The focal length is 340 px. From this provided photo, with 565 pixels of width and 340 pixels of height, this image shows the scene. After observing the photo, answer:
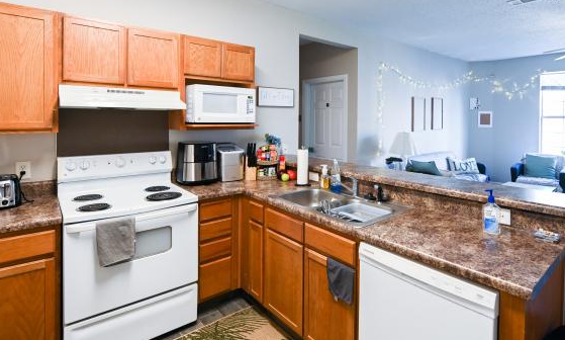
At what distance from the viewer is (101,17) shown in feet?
8.51

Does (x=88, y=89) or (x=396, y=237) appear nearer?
(x=396, y=237)

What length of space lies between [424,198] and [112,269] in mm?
1877

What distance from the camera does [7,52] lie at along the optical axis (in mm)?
2018

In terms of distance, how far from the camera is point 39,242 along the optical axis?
1885 millimetres

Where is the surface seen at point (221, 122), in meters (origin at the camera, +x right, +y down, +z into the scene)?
(-0.50, -0.39, 2.81)

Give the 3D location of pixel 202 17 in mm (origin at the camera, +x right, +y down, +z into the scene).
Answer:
(-734, -1413, 3087)

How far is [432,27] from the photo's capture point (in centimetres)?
434

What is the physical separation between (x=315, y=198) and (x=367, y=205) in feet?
1.56

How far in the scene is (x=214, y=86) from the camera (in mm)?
2710

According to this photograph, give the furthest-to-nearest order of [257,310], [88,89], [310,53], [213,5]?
[310,53] → [213,5] → [257,310] → [88,89]

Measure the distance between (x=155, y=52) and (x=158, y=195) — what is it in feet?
3.45

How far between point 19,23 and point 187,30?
126 cm

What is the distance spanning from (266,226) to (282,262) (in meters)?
0.29

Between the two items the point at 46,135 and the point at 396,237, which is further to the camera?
the point at 46,135

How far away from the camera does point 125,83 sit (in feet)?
7.87

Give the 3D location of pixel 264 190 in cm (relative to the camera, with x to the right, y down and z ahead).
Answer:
(-13, 15, 258)

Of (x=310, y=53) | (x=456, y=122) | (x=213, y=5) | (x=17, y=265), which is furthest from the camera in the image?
(x=456, y=122)

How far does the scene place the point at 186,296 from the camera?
7.83 feet

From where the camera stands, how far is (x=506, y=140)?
6.62 m

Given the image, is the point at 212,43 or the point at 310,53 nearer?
the point at 212,43

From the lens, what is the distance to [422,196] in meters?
2.03

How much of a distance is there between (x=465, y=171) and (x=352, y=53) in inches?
127
